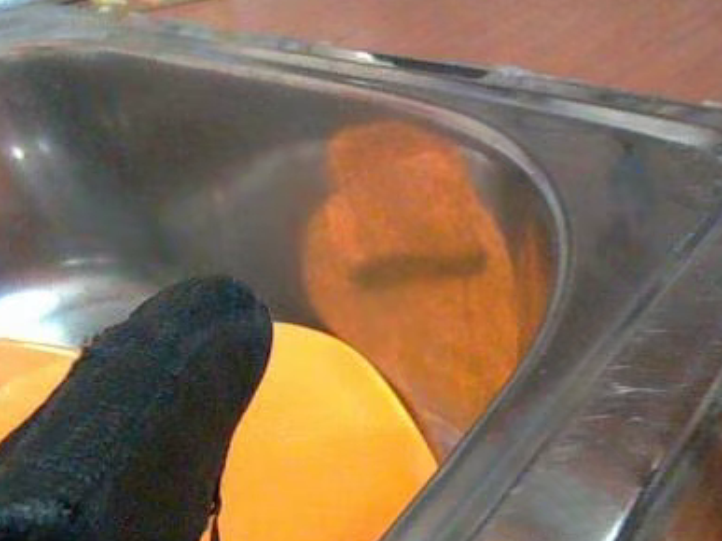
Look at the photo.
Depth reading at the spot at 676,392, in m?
0.119
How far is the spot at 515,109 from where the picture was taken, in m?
0.226
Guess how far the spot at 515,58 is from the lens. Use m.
0.276
